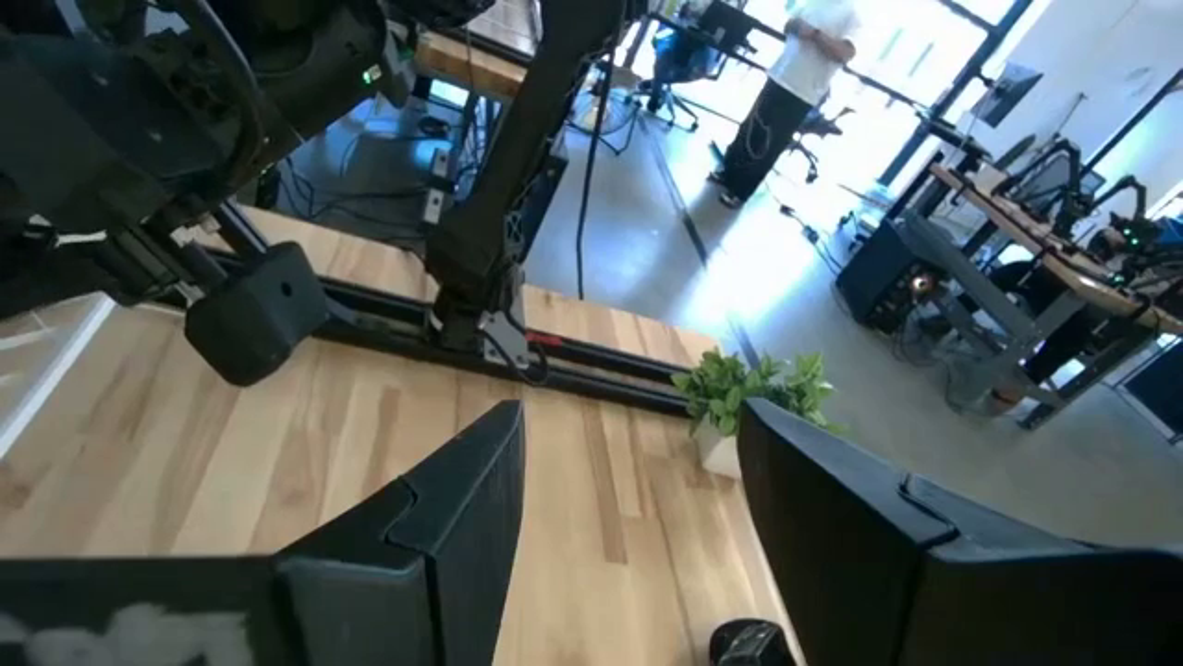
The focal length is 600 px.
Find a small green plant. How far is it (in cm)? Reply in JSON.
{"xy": [721, 382], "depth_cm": 62.5}
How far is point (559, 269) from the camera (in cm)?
253.1
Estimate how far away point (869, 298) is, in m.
3.426
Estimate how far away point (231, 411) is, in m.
0.491
